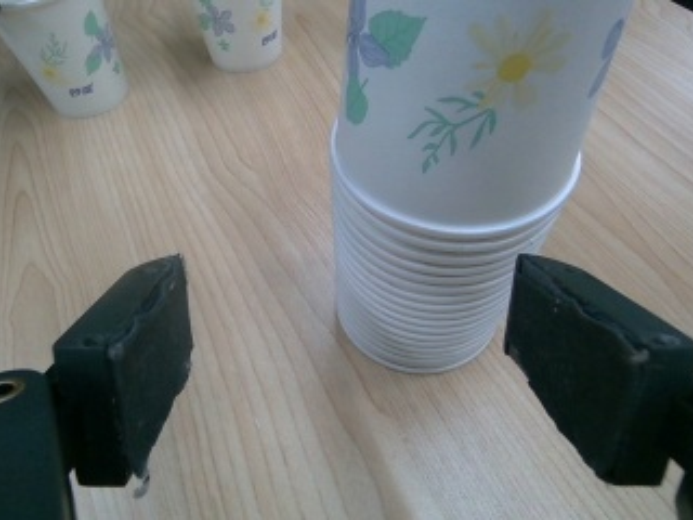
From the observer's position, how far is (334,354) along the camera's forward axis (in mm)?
204

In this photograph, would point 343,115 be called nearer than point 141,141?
Yes

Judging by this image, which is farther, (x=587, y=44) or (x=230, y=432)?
(x=230, y=432)

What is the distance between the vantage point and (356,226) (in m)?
0.14

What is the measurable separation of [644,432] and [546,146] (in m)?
0.06

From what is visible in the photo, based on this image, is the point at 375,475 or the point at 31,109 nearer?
the point at 375,475

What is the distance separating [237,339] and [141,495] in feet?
0.23

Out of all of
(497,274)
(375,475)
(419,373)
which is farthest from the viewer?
(419,373)

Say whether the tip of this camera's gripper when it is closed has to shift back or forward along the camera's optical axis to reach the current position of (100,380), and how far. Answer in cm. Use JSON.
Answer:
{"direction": "back", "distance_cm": 4.9}

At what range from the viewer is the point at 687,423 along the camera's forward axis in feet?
0.23

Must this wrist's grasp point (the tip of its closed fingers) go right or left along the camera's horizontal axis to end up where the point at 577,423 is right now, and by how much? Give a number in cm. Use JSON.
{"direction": "right", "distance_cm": 3.9}

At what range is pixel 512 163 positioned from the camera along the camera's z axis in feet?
0.36

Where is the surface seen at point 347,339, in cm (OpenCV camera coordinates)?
(0.0, 3.5, 20.8)

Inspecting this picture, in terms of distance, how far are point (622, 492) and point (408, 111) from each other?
0.16 m

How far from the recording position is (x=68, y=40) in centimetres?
25.9

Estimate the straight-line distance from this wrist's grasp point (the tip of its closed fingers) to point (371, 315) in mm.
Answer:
62

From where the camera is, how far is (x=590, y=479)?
17.6 cm

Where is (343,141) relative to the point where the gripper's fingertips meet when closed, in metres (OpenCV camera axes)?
(-0.001, -0.041, 0.018)

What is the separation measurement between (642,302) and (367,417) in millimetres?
134

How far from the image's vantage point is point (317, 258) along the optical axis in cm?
23.3

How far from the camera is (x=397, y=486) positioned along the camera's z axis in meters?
0.17

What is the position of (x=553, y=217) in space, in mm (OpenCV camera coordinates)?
(57, -12, 134)

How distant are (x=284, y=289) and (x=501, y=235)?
4.79 inches

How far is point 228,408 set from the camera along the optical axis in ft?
0.62

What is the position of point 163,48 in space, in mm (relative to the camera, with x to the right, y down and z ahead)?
(-139, -161, 346)

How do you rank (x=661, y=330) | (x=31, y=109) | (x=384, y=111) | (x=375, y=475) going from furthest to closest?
(x=31, y=109), (x=375, y=475), (x=384, y=111), (x=661, y=330)

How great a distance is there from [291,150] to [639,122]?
206mm
